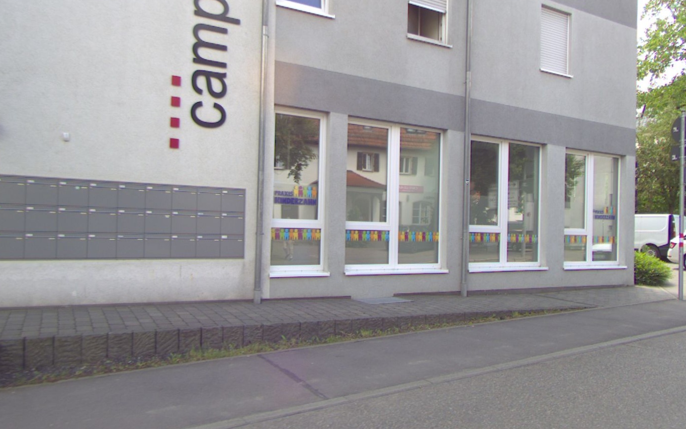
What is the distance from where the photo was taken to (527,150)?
12.0m

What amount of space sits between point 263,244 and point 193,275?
1.20 meters

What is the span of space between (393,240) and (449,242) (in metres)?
1.27

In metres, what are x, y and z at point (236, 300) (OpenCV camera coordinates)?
(-1.64, 1.27, 7.45)

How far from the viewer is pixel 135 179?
21.9 ft

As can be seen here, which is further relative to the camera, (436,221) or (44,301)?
(436,221)

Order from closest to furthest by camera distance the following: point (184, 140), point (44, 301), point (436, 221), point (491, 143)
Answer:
point (44, 301)
point (184, 140)
point (436, 221)
point (491, 143)

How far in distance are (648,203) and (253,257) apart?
81.0ft

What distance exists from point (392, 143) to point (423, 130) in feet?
4.15

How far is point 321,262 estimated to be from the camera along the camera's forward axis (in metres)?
8.44

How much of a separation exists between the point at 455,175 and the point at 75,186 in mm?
6794

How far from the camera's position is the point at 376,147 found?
1082 centimetres

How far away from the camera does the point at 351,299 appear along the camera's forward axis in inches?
322

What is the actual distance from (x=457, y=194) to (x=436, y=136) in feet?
3.78

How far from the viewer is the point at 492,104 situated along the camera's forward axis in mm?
10501

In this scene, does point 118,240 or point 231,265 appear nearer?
point 118,240

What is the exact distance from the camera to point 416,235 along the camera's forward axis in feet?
31.4

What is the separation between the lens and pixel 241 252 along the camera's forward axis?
24.7 ft

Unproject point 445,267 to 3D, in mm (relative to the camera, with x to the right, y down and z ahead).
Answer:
(1952, 980, 9755)

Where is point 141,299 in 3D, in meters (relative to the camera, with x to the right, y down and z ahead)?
(-2.84, 1.16, 6.74)

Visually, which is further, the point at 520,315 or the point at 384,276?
the point at 384,276

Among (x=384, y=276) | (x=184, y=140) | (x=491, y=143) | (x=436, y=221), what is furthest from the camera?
(x=491, y=143)

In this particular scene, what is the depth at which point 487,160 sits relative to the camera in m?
13.2
